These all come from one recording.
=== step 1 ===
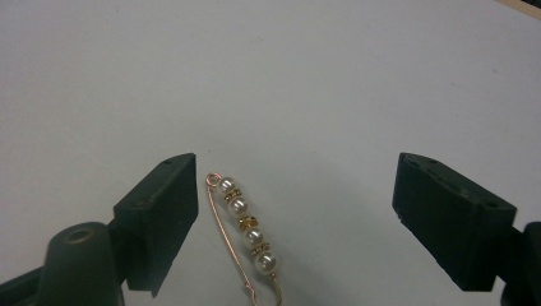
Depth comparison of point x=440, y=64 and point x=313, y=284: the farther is point x=440, y=64.
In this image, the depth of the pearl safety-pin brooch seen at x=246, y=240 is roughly 13.7 centimeters.
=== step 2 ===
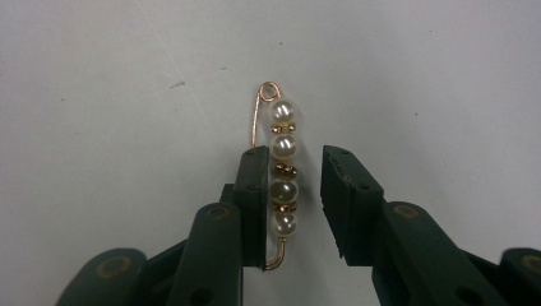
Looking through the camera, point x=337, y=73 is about 11.4 centimeters away.
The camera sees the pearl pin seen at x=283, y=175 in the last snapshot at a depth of 9.3 centimeters.
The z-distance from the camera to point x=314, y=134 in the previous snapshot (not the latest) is 18.2 centimeters.
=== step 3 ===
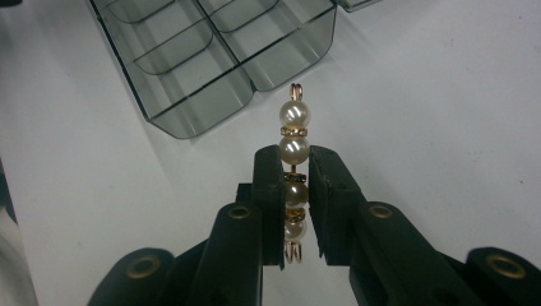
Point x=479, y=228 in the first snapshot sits 6.5 centimeters from the camera.
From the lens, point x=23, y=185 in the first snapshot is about 14.3 centimeters away.
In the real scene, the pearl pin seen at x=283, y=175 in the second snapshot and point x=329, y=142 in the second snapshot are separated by 3.3 centimeters, point to point.
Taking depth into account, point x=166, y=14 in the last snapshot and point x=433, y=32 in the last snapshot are 19.9 centimeters apart.
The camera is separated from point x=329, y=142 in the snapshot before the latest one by 11.6 centimeters.
